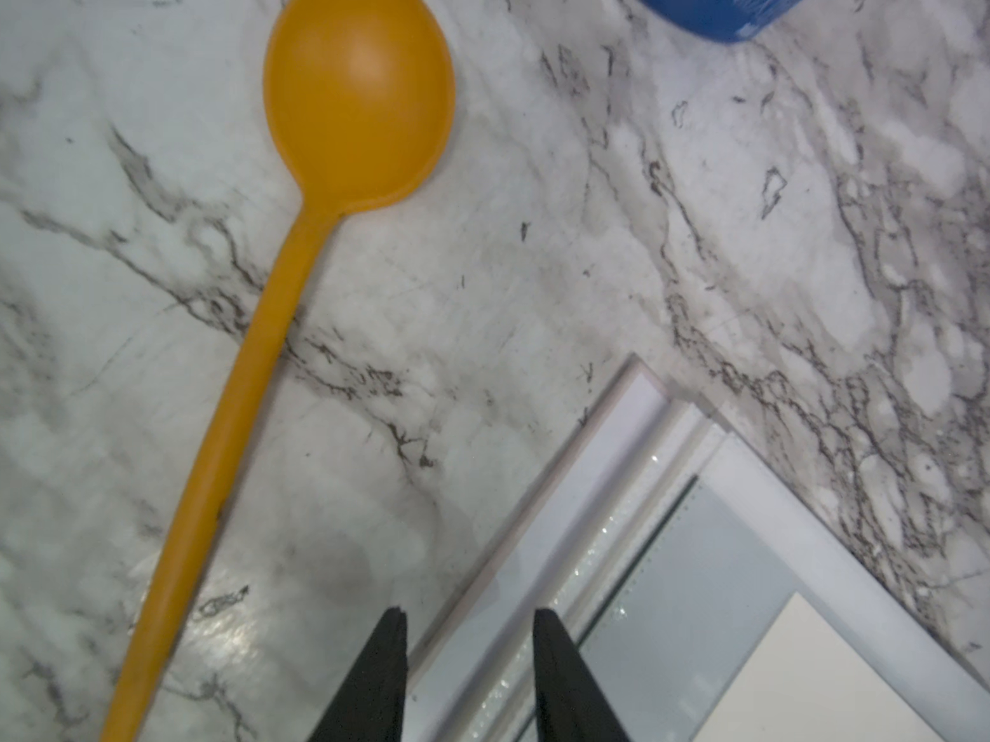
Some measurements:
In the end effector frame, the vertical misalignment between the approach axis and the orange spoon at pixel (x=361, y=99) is 3.9 inches up.
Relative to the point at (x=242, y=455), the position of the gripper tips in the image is lower.
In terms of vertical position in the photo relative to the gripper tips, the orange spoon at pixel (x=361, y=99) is further up.
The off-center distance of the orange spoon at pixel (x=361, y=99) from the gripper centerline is 0.9 inches left.
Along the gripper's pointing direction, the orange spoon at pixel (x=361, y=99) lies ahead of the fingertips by 1.9 inches.
